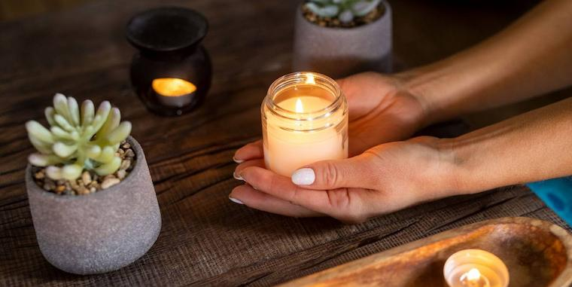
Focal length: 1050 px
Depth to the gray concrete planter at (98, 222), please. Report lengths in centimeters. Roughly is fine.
About 72 cm
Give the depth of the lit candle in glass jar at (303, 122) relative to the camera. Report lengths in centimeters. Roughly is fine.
About 77 cm
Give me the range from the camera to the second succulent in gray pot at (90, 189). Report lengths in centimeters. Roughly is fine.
About 72 cm
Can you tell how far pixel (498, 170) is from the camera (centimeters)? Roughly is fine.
About 80 cm
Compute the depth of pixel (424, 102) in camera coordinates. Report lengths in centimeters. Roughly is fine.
About 90 cm
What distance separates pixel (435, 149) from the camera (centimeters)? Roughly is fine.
About 81 cm
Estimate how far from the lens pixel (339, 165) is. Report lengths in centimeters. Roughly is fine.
About 77 cm
